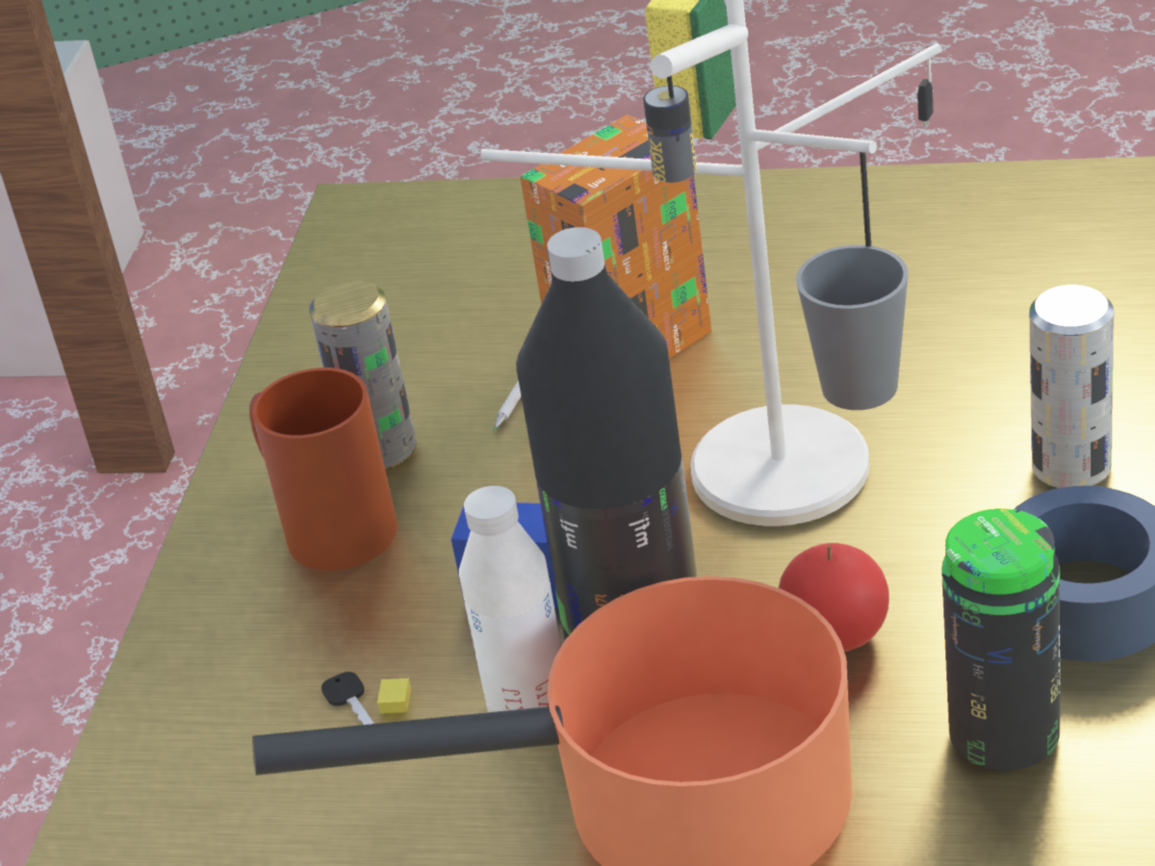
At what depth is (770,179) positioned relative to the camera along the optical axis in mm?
1916

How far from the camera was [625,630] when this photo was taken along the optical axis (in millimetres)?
1402

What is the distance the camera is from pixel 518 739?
1315mm

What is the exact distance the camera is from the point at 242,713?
149.3 cm

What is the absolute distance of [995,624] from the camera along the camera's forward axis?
1294 mm

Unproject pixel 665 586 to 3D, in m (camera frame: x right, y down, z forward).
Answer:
(0.052, 0.091, 1.395)

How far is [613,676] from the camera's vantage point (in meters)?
1.413

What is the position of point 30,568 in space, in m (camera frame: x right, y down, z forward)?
(-0.724, 0.179, 3.111)

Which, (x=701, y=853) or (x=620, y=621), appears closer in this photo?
(x=701, y=853)

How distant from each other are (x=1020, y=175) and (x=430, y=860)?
2.644ft

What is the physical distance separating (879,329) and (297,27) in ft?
9.899

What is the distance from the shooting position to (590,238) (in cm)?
130.4

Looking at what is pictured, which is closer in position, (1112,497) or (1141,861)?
(1141,861)

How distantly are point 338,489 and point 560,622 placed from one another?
0.567 ft

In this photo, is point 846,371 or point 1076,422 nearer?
point 846,371

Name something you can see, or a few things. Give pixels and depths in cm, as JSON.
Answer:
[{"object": "can", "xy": [1071, 386], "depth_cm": 150.4}, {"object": "bottle", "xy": [603, 436], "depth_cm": 133.0}]

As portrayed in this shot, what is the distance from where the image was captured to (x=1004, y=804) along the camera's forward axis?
4.428ft
